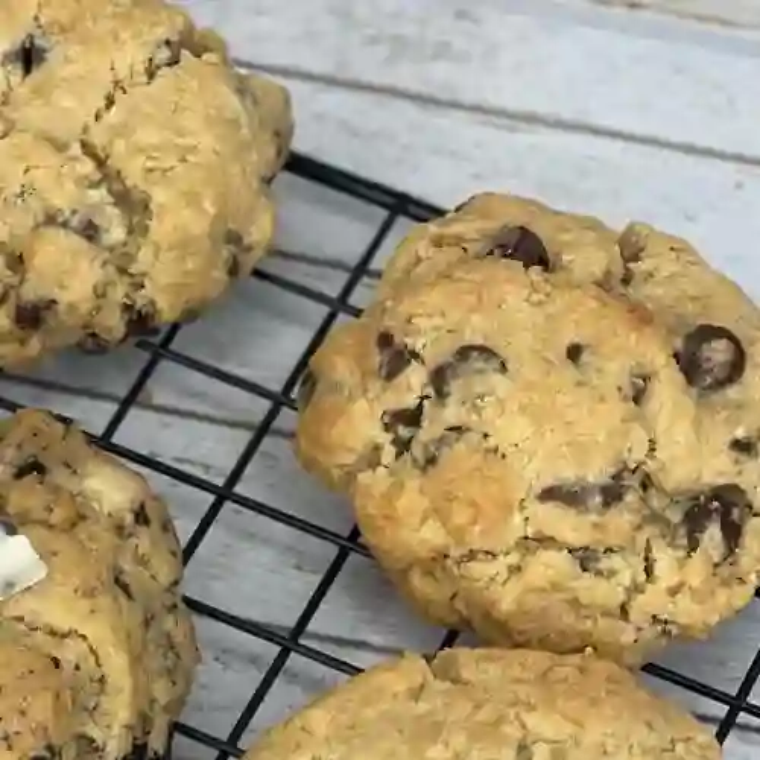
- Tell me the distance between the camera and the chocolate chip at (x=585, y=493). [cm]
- 41.5 centimetres.
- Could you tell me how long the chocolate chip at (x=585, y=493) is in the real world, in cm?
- I'd say 1.3 centimetres.
